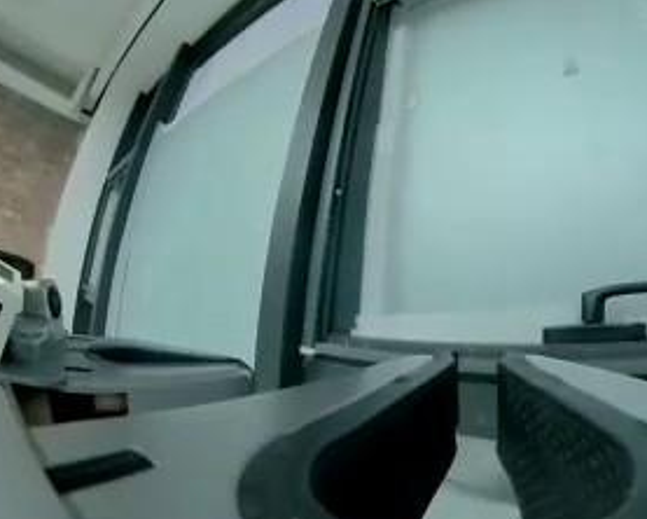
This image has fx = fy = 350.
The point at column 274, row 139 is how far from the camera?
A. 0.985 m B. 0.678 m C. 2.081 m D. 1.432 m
A. 0.985 m
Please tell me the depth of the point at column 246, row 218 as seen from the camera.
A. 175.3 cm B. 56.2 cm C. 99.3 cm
C. 99.3 cm
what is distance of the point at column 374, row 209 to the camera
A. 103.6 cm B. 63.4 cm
B. 63.4 cm
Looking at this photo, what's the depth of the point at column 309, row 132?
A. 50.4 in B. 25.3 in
B. 25.3 in
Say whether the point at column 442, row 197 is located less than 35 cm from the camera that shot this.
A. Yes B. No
B. No
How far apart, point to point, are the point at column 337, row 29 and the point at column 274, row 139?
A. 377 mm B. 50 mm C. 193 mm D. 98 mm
A. 377 mm
